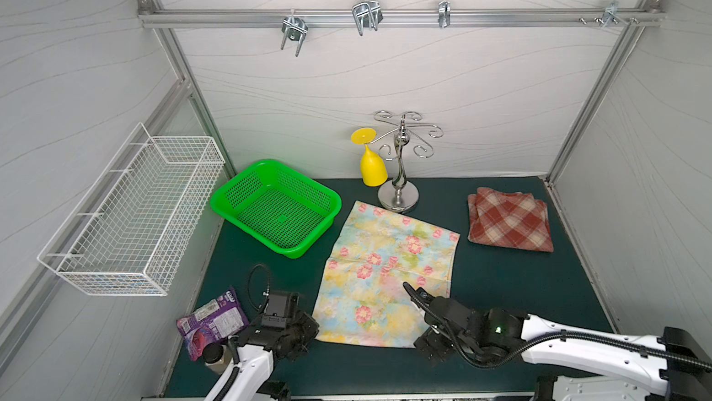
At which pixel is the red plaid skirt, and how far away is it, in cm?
(514, 220), 108.9 cm
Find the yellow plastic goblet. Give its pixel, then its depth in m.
(373, 168), 1.038 m
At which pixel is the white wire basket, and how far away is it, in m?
(129, 233), 0.694 m
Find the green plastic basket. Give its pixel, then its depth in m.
(282, 207), 1.147 m
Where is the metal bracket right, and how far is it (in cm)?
(610, 13), 78.5 cm
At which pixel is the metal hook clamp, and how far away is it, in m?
(444, 15), 0.803 m
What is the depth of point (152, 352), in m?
0.810
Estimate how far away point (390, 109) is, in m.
1.044
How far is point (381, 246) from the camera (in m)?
1.054
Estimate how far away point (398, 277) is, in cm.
96.9
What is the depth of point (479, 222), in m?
1.062
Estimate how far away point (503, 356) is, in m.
0.535
